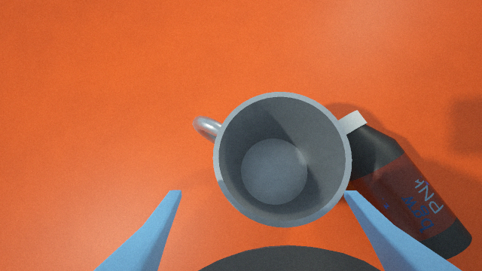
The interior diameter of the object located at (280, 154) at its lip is 73 mm.
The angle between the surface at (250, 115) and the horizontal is 88°.
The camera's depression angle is 74°.
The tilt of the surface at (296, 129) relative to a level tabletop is 85°.
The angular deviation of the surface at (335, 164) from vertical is 2°.
